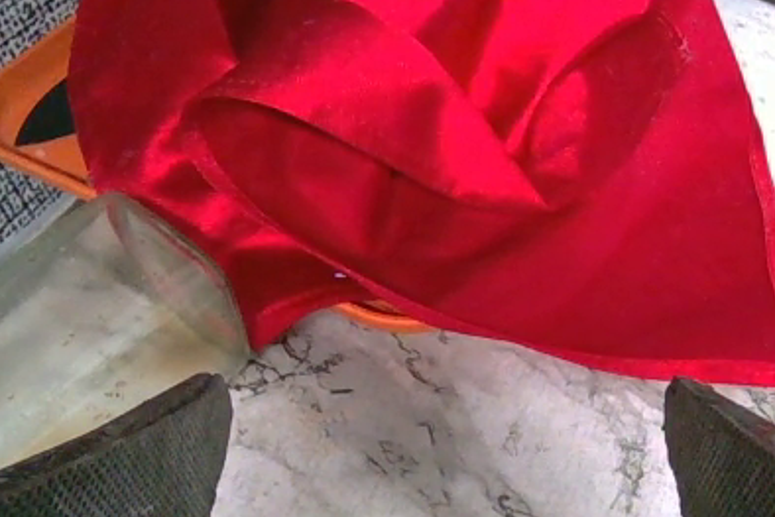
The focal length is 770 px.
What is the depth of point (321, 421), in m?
0.24
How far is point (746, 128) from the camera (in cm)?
31.9
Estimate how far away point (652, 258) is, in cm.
27.5
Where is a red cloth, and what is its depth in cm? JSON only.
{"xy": [453, 81], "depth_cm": 23.2}
